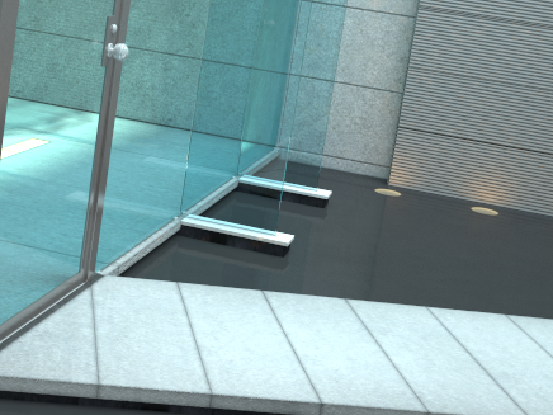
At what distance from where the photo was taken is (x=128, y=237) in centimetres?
371

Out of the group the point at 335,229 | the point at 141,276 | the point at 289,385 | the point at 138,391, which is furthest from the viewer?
the point at 335,229

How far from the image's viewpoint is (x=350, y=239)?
464cm

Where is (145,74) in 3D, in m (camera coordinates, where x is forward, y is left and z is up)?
(3.53, 0.42, 0.42)

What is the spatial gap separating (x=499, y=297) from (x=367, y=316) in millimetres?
850

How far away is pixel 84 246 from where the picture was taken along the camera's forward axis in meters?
3.29

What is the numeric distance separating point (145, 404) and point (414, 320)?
111 centimetres

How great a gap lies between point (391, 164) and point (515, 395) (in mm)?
2928

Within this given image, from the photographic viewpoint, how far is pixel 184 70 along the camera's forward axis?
13.0 ft

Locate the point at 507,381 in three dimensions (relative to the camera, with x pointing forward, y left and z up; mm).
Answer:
(3139, -623, -465)

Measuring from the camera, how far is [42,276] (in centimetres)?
301

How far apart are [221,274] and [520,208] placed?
2367mm

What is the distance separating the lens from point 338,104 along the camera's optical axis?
6.02 meters

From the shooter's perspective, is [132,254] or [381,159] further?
[381,159]

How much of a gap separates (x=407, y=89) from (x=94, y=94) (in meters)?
2.90

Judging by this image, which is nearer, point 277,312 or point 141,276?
point 277,312

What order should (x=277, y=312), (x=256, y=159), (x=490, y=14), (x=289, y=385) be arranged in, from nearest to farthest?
(x=289, y=385), (x=277, y=312), (x=256, y=159), (x=490, y=14)

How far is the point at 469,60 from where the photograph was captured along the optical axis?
223 inches

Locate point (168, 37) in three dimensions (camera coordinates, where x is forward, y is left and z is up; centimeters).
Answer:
(369, 36, 56)

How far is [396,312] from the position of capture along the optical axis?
3571 mm

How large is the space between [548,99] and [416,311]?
236 centimetres

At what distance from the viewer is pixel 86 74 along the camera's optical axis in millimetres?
3023
